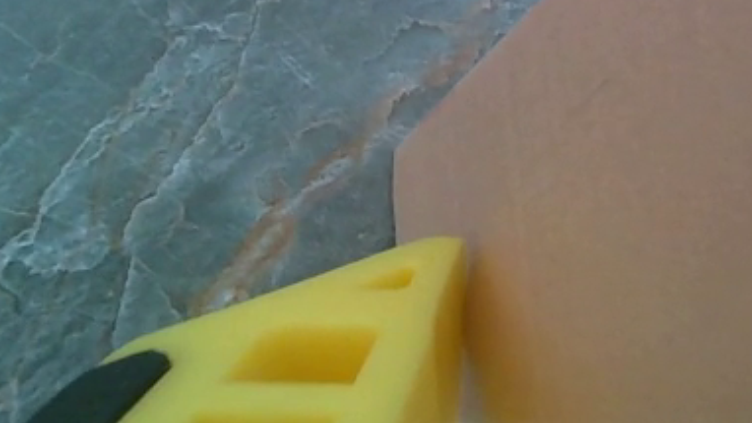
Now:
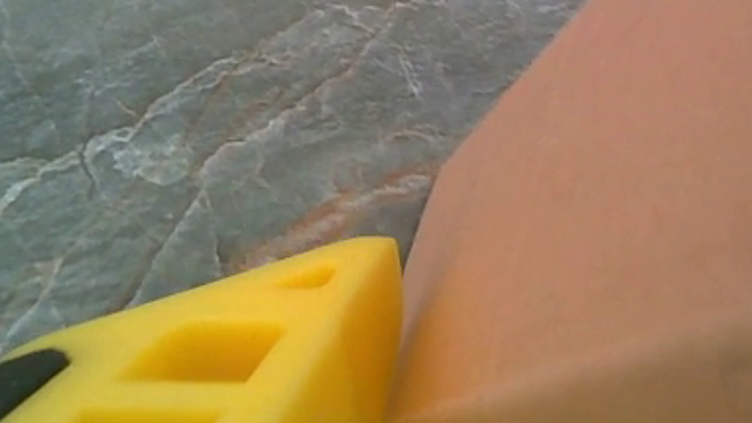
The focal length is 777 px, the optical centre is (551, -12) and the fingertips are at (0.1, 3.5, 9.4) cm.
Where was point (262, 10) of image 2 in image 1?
[120, 59]
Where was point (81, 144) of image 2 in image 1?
out of view
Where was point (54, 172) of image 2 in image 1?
out of view
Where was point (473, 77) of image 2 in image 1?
[359, 48]
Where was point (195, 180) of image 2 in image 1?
[122, 250]
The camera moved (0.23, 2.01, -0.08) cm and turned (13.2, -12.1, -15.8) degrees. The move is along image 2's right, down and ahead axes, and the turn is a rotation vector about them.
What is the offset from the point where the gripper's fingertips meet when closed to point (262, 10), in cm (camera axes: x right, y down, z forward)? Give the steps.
Match in image 1: (120, 59)
Lens distortion: small
With the camera's turn undone = (120, 59) rotated by (-13.2, 12.1, 15.8) degrees = (278, 136)
Parallax in y = 136 − 10 = 126 px
Pixels from centre = 136 − (-12) = 148 px
Depth = (focal length × move down − pixels from centre × move ahead) ÷ parallax = (777 × 2.01 − 148 × (-0.08)) ÷ 126 = (1561.77 − (-11.84)) ÷ 126 = 1573.61 ÷ 126 = 12.5 cm
Right of the camera = (x − centre x) × depth ÷ focal length = (262 − 551) × 12.5 ÷ 777 = -4.6 cm
Down from the camera = (y − centre y) × depth ÷ focal length = (10 − (-12)) × 12.5 ÷ 777 = 0.4 cm
Offset = (right, down, depth) − fingertips = (-4.6, 0.4, 12.5) − (0.1, 3.5, 9.4) = (-4.7, -3.1, 3.1) cm
Between the fingers? no
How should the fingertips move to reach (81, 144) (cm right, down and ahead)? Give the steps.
Match in image 1: out of view, so can't triangulate
Depth ≈ 10.9 cm
Right of the camera = (x − centre x) × depth ÷ focal length = (81 − 551) × 10.9 ÷ 777 = -6.6 cm
Down from the camera = (y − centre y) × depth ÷ focal length = (144 − (-12)) × 10.9 ÷ 777 = 2.2 cm
Offset = (right, down, depth) − fingertips = (-6.6, 2.2, 10.9) − (0.1, 3.5, 9.4) = (-6.7, -1.3, 1.5) cm
Between the fingers? no
